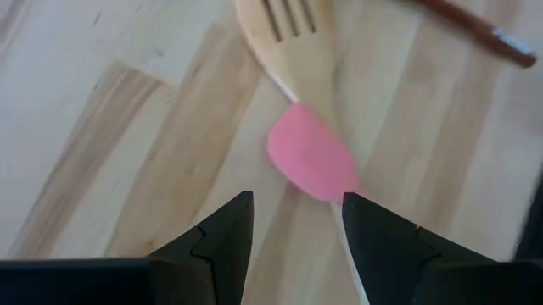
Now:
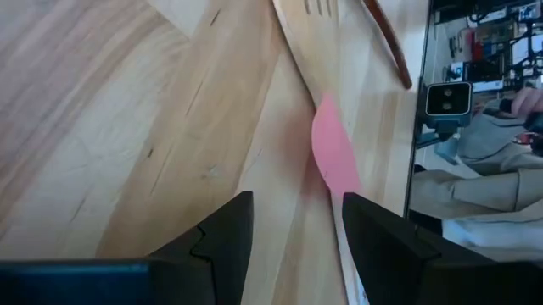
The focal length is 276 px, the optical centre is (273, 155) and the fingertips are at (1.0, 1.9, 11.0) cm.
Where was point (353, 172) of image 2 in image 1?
[348, 172]
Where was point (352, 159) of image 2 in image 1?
[348, 160]
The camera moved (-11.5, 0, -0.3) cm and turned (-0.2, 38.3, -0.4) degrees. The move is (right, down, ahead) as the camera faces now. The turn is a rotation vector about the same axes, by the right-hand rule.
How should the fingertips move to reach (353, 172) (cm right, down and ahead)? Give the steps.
Match in image 1: (348, 172)
Lens distortion: small
Without the rotation = (348, 172) rotated by (0.2, -38.3, 0.4) degrees = (155, 172)
Parallax in x = 155 − 353 = -198 px
Pixels from centre = 155 − 273 = -118 px
Depth = (focal length × move right − pixels from centre × move ahead) ÷ parallax = (276 × (-11.5) − (-118) × (-0.3)) ÷ (-198) = (-3174 − 35.4) ÷ (-198) = -3209.4 ÷ (-198) = 16.2 cm
Right of the camera = (x − centre x) × depth ÷ focal length = (353 − 273) × 16.2 ÷ 276 = 4.7 cm
Down from the camera = (y − centre y) × depth ÷ focal length = (172 − 155) × 16.2 ÷ 276 = 1.0 cm
From the fingertips = (right, down, depth) − fingertips = (4.7, 1.0, 16.2) − (1.0, 1.9, 11.0) = (3.7, -0.9, 5.2) cm
Is that point where the fingertips would close? no
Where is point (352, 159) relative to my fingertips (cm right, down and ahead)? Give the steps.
Match in image 1: (348, 160)
Lens distortion: small
Without the rotation = (348, 160) rotated by (0.2, -38.3, 0.4) degrees = (155, 159)
Parallax in x = 155 − 352 = -197 px
Pixels from centre = 155 − 273 = -118 px
Depth = (focal length × move right − pixels from centre × move ahead) ÷ parallax = (276 × (-11.5) − (-118) × (-0.3)) ÷ (-197) = (-3174 − 35.4) ÷ (-197) = -3209.4 ÷ (-197) = 16.3 cm
Right of the camera = (x − centre x) × depth ÷ focal length = (352 − 273) × 16.3 ÷ 276 = 4.7 cm
Down from the camera = (y − centre y) × depth ÷ focal length = (159 − 155) × 16.3 ÷ 276 = 0.2 cm
From the fingertips = (right, down, depth) − fingertips = (4.7, 0.2, 16.3) − (1.0, 1.9, 11.0) = (3.7, -1.7, 5.3) cm
Is that point where the fingertips would close? no
